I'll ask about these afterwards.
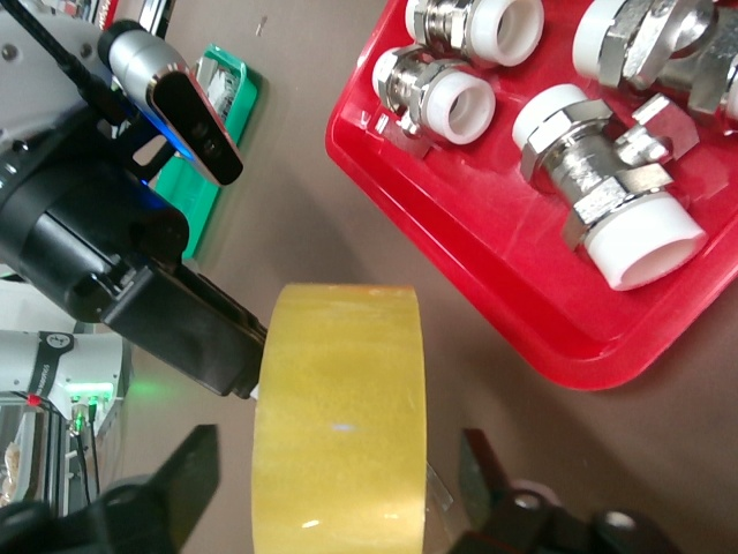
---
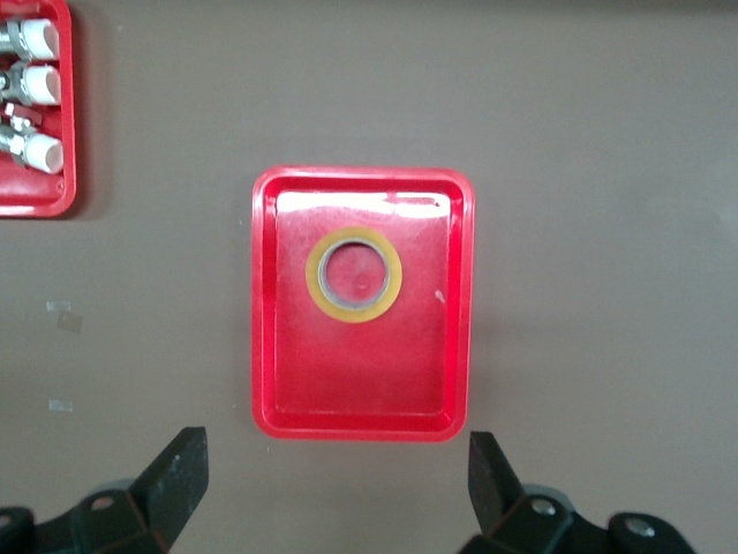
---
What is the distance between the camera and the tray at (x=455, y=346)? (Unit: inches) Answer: 21.9
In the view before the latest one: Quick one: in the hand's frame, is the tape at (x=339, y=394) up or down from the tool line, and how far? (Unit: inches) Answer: up by 1.1
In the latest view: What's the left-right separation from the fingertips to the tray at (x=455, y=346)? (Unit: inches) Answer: right by 4.6
